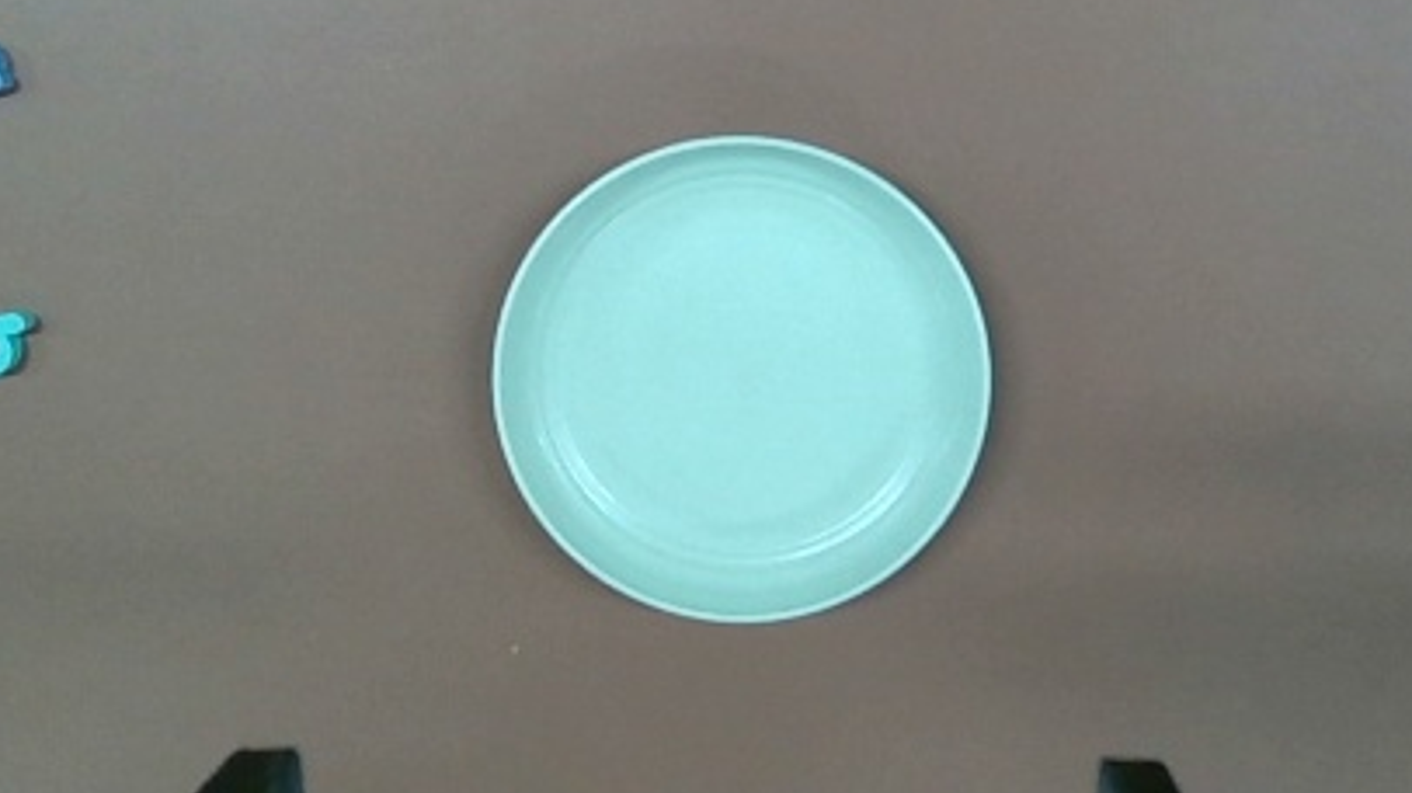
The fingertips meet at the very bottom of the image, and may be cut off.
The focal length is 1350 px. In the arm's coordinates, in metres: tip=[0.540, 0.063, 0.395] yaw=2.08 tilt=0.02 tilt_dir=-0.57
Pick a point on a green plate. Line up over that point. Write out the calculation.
Green plate: pixel (742, 377)
Where the gripper would land: (779, 324)
Gap right in the picture ≈ -0.015 m
Gap up in the picture ≈ -0.021 m
Picture right, in the arm's axes = (cos(yaw), sin(yaw)) = (cos(2.08), sin(2.08)) = (-0.487, 0.873)
Picture up, in the arm's axes = (-sin(yaw), cos(yaw)) = (-0.873, -0.487)
Move = gap right × picture right + gap up × picture up = -0.015 × (-0.487, 0.873) + (-0.021) × (-0.873, -0.487) = (0.026, -0.003) m
Goal = tip + move = (0.540, 0.063) + (0.026, -0.003) = (0.566, 0.060) m
Length of the move = √(0.026² + (-0.003)²) = 0.026 m
Lined up before moving (within 0.02 m)? 0.026 ≥ 0.02, so no
